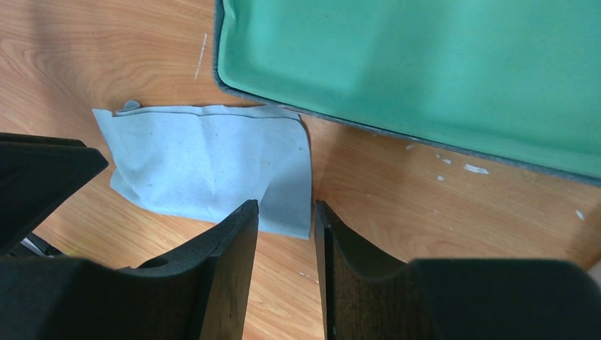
Q: Checking: how far is the white cloth located at (207, 157) from my camera right now?
a. 492 mm b. 164 mm c. 284 mm
A: b. 164 mm
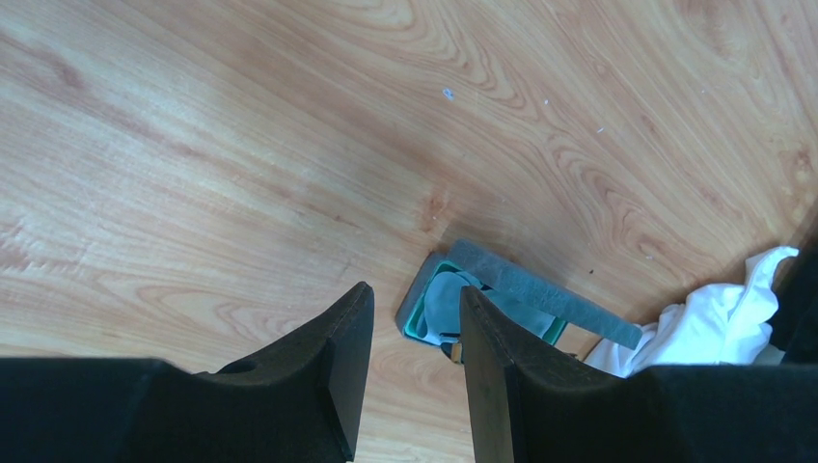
Q: Checking: how far is the white cloth located at (711, 330) from my camera right now?
a. 257 mm b. 446 mm
A: b. 446 mm
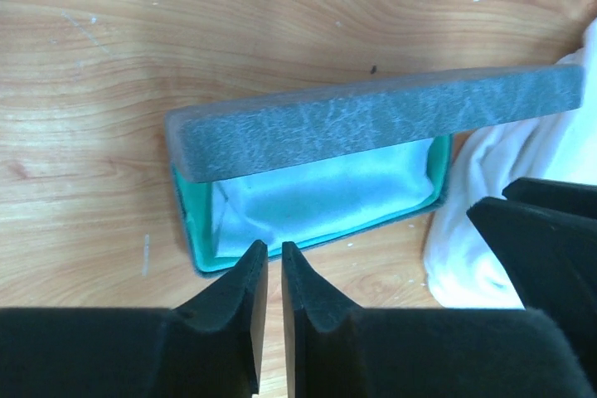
Q: Checking: how far is the white cloth located at (559, 147) from my camera right now?
a. 119 mm b. 204 mm
A: b. 204 mm
